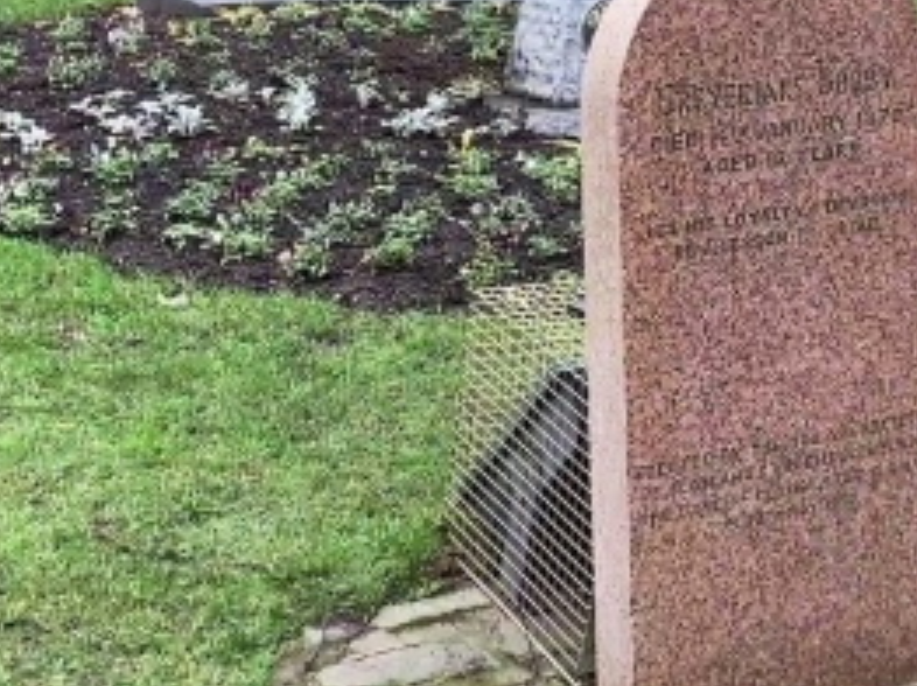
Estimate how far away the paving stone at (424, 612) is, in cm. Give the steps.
Edge pixels: (371, 625), (487, 596)
Physical span: about 26.5 cm
Span in pixels = sqrt((487 - 371)^2 + (625 - 596)^2) = 120 px
Focal length: about 2070 px
Depth = focal length * physical span / span in pixels = 2070 * 26.5 / 120 = 457.1 cm
